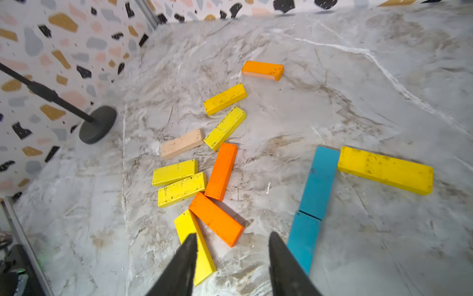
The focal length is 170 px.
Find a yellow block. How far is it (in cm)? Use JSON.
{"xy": [385, 170], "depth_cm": 19.9}
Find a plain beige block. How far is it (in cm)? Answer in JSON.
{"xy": [182, 142], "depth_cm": 32.7}
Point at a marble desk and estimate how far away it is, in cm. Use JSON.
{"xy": [333, 77], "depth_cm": 29.5}
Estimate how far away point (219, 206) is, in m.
0.26
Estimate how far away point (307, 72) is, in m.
0.32
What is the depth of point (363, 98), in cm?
26.1
